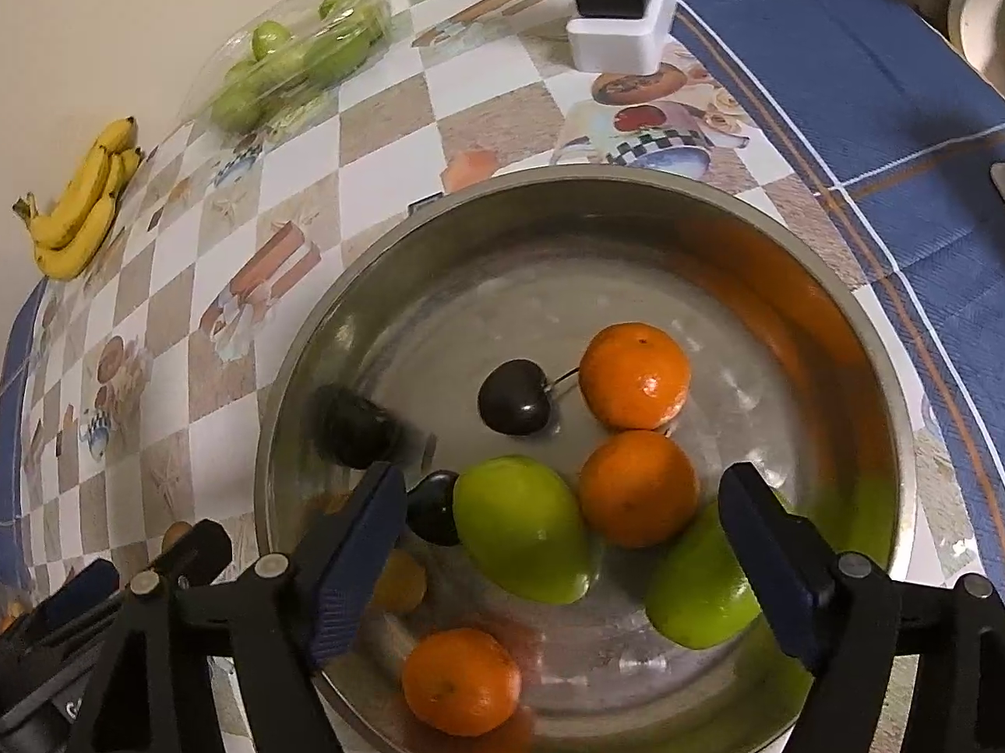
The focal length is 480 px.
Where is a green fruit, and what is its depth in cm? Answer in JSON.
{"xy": [523, 528], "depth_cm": 13.4}
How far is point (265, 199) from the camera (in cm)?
26.7
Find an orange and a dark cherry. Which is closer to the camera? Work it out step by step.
Orange: pixel (637, 489), depth ~ 13.3 cm
Dark cherry: pixel (513, 397), depth ~ 16.5 cm
Depths: 13.3 < 16.5
Closer to the camera: orange
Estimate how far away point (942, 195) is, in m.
0.174
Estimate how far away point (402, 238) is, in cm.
18.3
